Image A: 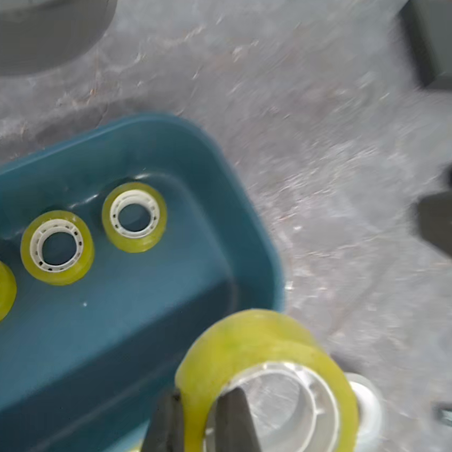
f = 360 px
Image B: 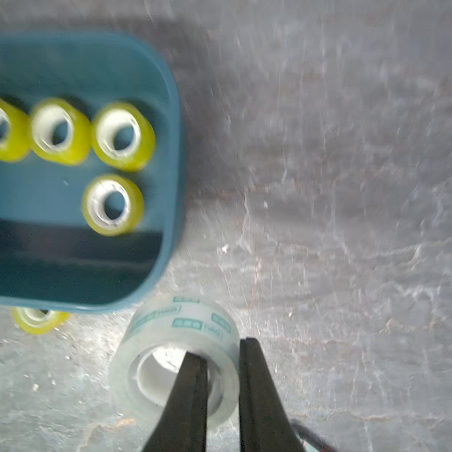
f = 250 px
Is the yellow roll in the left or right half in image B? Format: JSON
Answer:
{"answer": "left"}
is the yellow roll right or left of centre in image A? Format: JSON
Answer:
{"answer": "left"}
